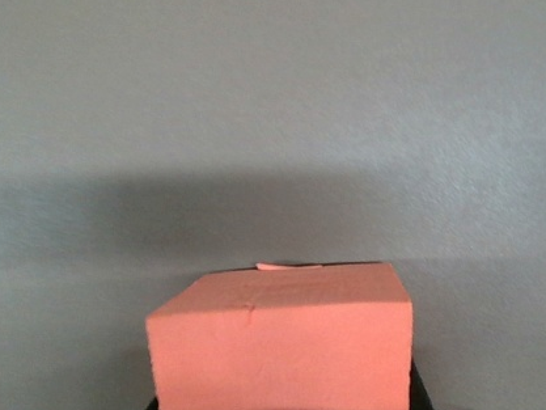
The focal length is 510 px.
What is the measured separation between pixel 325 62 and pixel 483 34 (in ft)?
0.181

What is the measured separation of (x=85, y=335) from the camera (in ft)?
0.591

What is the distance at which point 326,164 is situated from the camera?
0.171 m

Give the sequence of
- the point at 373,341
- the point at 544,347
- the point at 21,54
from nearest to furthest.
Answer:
the point at 373,341
the point at 544,347
the point at 21,54

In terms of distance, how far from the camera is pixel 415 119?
167 mm

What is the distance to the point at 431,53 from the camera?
0.548 ft

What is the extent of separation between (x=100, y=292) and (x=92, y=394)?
1.37 inches

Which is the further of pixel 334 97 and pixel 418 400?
pixel 334 97

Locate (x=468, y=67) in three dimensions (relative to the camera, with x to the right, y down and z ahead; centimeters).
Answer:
(6.6, -4.7, 16.5)

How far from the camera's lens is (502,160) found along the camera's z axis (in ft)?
0.537

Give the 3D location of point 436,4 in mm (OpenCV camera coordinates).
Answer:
(56, -69, 167)

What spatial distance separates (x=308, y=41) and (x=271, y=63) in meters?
0.015

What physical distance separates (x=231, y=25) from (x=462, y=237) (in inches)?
4.22

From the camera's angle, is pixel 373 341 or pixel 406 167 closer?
pixel 373 341

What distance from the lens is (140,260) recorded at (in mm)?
178

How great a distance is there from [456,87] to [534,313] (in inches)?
3.20

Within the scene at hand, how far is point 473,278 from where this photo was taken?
0.540ft

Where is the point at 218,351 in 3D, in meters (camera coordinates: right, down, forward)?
(-0.013, 0.034, 0.121)

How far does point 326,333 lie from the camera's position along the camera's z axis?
4.66 inches

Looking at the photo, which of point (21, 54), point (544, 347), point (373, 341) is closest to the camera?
point (373, 341)

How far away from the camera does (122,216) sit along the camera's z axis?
17.9 centimetres

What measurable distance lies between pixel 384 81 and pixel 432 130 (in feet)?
0.077
